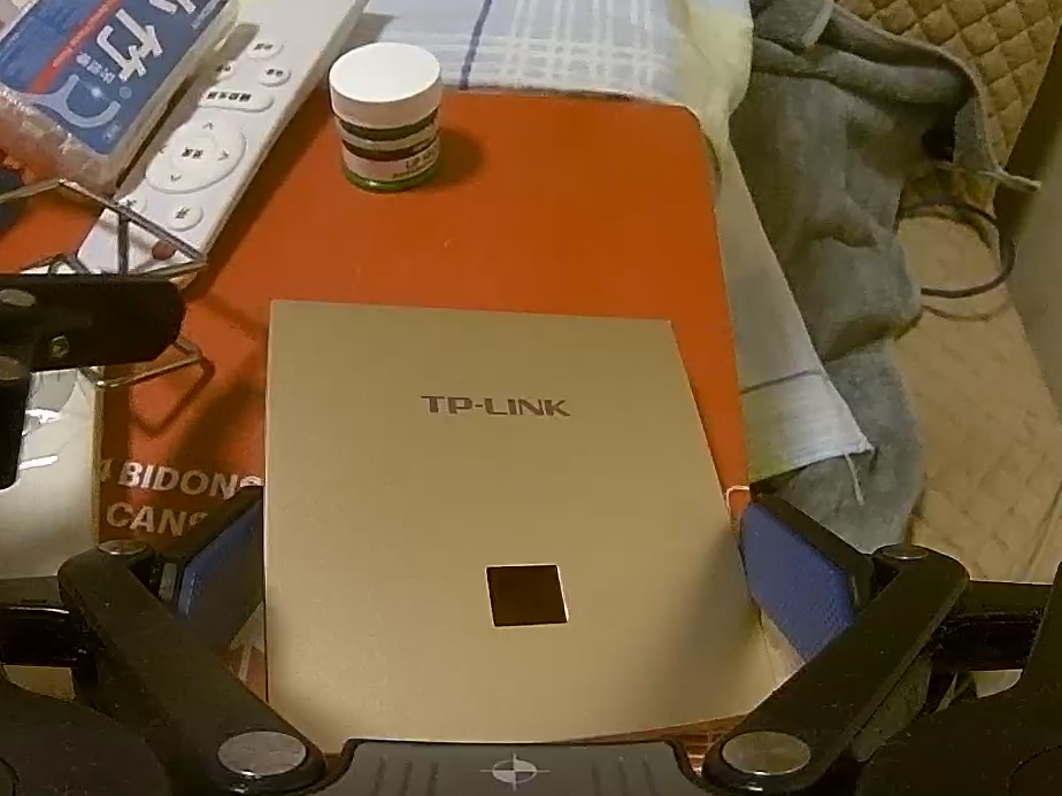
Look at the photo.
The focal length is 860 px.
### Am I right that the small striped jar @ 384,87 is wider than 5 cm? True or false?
False

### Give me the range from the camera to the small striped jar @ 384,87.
Around 22.9 cm

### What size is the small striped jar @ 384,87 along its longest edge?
Around 4.3 cm

